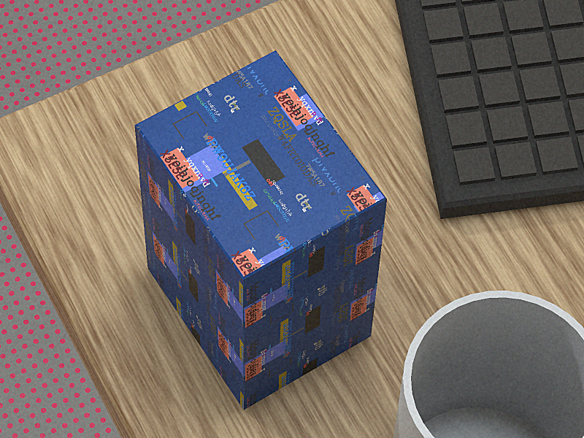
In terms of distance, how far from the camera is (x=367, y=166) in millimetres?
990

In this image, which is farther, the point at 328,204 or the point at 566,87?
the point at 566,87

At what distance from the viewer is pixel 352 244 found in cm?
85.4

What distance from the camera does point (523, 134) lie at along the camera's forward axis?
97.9 centimetres

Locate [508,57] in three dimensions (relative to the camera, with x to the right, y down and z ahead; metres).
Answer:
(0.100, -0.075, 0.999)

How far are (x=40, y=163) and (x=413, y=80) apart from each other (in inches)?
6.94

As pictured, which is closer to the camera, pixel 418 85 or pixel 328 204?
pixel 328 204

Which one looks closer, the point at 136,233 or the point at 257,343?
the point at 257,343

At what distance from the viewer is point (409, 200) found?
38.65 inches

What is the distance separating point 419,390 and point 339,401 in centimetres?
6.3

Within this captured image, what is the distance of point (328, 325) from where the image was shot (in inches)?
35.81

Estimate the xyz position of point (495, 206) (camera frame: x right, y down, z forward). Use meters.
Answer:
(0.091, -0.005, 0.973)

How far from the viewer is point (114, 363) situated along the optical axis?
0.941m

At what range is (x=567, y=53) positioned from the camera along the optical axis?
1.000 m

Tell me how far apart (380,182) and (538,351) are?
150 mm

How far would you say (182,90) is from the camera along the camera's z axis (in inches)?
39.65

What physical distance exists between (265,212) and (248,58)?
0.197 m
